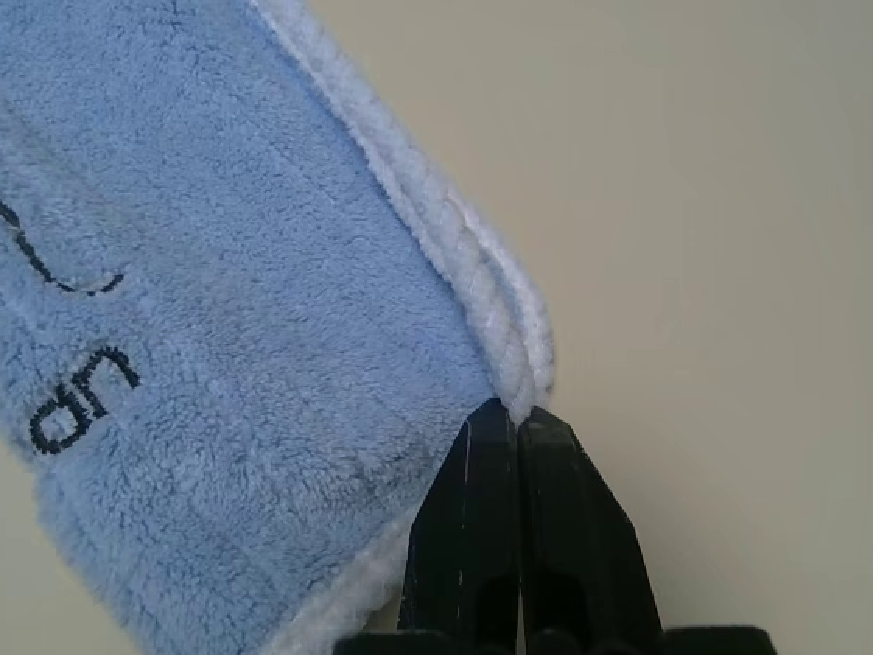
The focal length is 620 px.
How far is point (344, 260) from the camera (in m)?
0.127
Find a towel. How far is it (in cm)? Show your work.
Position in the image: (238, 318)
Edge pixels: (11, 446), (396, 123)
Size in pixels = √((396 - 11)² + (446 - 123)²) = 503 px
True size ≈ 9.9 cm
Depth = focal length · true size / size in pixels = 620 · 9.9 / 503 = 12.2 cm
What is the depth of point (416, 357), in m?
0.123
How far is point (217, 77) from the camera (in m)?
0.132
